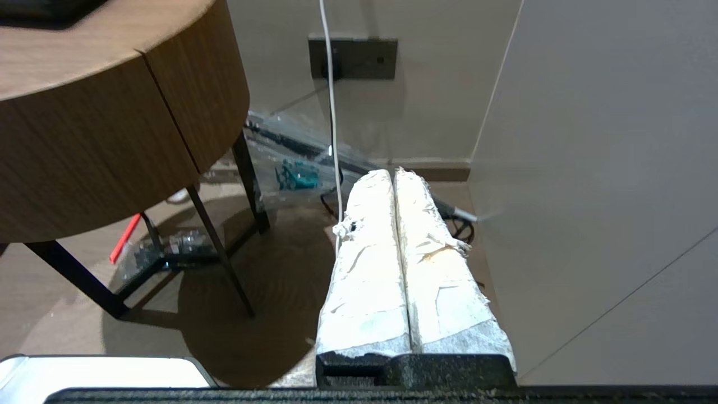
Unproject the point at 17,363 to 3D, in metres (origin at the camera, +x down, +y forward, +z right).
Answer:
(0.200, 0.443, -0.426)

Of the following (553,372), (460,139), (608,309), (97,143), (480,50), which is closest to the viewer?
(97,143)

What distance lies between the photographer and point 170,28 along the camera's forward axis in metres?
0.318

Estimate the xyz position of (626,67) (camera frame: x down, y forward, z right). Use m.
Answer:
(-0.141, 0.367, 0.277)

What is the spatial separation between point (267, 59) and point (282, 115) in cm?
13.9

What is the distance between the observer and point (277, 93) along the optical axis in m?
0.782

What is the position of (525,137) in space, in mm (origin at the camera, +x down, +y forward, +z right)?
(-113, 609, 282)

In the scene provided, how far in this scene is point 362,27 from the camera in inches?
26.14

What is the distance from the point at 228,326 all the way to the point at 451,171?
25.44 inches

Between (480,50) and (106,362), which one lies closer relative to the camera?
(106,362)

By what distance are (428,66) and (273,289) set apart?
57.4 centimetres

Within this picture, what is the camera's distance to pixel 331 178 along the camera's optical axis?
32.65 inches

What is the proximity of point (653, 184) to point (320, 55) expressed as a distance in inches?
22.90

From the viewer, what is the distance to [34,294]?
0.789 m

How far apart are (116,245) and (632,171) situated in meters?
1.025

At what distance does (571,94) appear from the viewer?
47.1cm

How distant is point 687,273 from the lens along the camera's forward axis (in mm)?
299

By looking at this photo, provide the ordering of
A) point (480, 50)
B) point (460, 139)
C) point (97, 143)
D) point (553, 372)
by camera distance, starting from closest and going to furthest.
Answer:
point (97, 143)
point (553, 372)
point (480, 50)
point (460, 139)

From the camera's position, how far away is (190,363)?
45.1cm

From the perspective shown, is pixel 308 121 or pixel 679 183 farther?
pixel 308 121

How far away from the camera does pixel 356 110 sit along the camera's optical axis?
31.91 inches

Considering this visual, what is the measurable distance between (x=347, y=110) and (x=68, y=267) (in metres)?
0.600

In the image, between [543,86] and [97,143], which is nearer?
[97,143]
